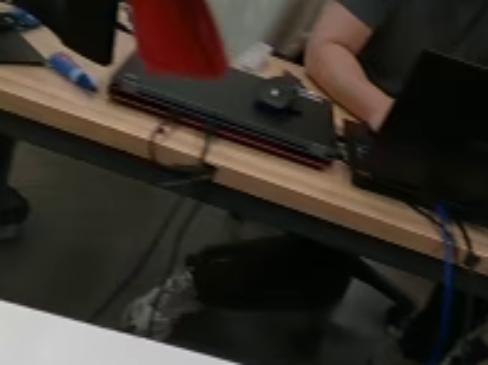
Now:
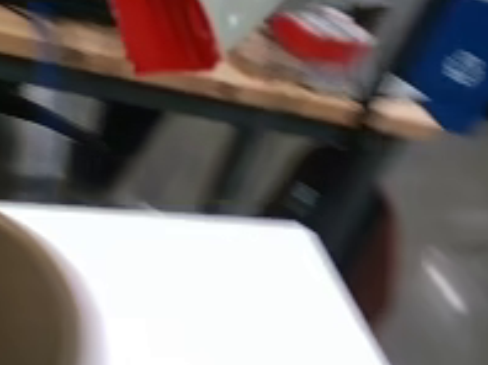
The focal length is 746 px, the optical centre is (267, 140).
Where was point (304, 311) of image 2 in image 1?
out of view
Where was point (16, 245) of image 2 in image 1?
out of view
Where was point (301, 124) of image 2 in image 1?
out of view
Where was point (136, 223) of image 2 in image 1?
out of view
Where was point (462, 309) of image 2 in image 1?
out of view
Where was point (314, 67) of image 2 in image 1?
out of view
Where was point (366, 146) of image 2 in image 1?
out of view
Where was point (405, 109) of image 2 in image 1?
out of view
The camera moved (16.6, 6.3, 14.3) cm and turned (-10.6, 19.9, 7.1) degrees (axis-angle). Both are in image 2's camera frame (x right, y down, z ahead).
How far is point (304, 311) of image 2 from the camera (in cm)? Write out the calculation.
Match in image 1: out of view, so can't triangulate
Estimated depth ≈ 54.6 cm
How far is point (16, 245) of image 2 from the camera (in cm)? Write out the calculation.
Match in image 1: out of view, so can't triangulate
Estimated depth ≈ 28.8 cm
